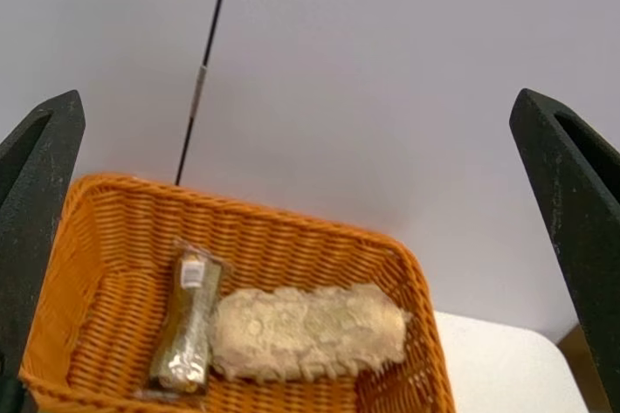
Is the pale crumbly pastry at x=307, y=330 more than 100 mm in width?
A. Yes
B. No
B.
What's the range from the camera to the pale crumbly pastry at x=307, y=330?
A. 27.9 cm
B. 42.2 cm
B.
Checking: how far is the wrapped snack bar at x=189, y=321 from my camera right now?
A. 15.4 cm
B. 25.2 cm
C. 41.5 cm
C.
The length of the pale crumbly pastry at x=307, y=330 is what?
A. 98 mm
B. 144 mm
B.
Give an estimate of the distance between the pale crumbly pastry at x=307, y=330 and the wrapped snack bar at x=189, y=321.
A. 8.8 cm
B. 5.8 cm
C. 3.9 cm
A.
